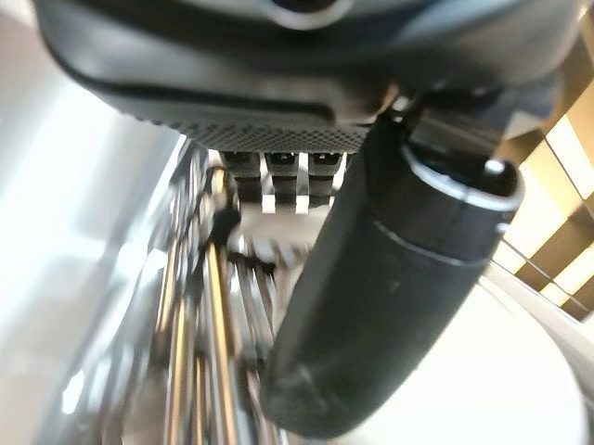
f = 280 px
The camera sees the surface at 299,312 at a depth of 3 in.
The surface at 480,214 appears at a camera distance of 2 in.
Relative to the camera, the surface at 383,164 sits at a depth of 2 in.
The surface at 365,221 has a depth from the camera of 2 in.
The camera is separated from the surface at 261,88 by 2 in.
The surface at 242,142 has a depth from the camera of 3 in.
